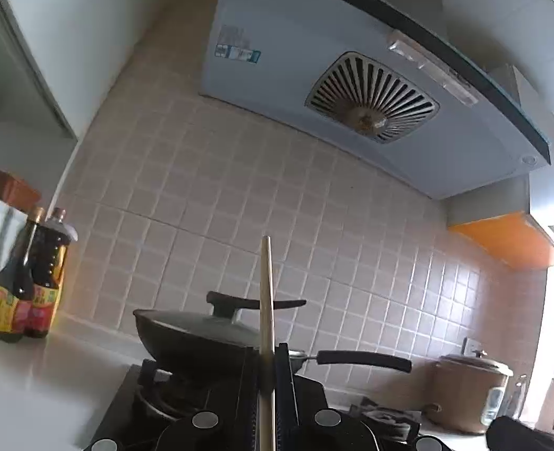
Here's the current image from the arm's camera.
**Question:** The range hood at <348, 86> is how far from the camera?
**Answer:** The range hood at <348, 86> sits about 770 millimetres away.

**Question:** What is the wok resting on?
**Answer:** The stove burner

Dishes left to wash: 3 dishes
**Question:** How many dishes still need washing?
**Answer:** There are 3 dishes left to wash.

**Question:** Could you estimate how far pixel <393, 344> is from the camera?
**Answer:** It's about 959 millimetres away.

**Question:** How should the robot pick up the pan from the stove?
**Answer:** Grip it by its long black handle and keep it level so the lid doesn't slide off.

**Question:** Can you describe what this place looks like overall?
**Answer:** It is a kitchen seen from a low angle, with a tiled wall behind a counter and stove. A lidded wok sits on the stove with a vent overhead, dark bottles stand on the left, and a lidded pot is on the right. A thin light-coloured stick rises up the middle of the view, with dark gripper parts at the bottom.

